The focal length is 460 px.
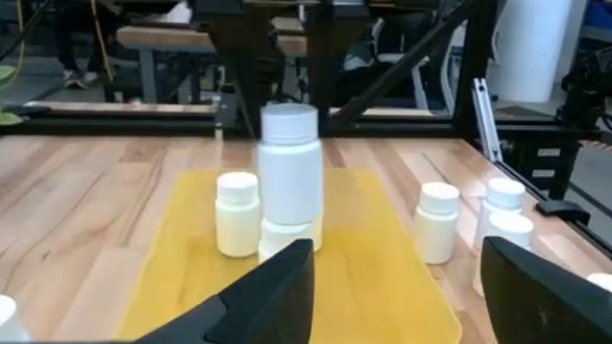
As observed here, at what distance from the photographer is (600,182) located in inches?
110.18

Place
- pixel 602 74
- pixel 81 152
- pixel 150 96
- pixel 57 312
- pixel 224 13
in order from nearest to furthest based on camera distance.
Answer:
1. pixel 224 13
2. pixel 57 312
3. pixel 81 152
4. pixel 602 74
5. pixel 150 96

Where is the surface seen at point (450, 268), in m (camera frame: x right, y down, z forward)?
(0.136, 0.091, 0.416)

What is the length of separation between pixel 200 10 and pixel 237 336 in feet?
0.681

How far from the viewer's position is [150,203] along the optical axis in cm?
52.5

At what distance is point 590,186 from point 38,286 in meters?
3.125

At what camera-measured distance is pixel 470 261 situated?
0.426 m

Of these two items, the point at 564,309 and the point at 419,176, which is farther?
the point at 419,176

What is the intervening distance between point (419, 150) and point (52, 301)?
1.743 feet

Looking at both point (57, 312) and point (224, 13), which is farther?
point (57, 312)

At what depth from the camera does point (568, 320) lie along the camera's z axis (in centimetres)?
6.4

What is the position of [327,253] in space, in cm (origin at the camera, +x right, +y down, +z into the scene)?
(2.2, 7.7, 43.7)

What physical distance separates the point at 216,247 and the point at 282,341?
0.377 m

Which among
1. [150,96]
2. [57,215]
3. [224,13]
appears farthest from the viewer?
[150,96]

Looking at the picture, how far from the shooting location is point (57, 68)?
14.307 ft

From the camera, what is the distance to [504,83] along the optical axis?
3.815 m

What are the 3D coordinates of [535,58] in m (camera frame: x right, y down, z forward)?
(1.931, -0.962, 3.655)

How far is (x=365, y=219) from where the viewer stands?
1.510ft

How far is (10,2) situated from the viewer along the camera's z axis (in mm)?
4209

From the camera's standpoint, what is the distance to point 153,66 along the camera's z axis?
206.7cm

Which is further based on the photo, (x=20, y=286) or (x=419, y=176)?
(x=419, y=176)

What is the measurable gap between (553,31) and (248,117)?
13.320 feet

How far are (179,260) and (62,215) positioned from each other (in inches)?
7.00
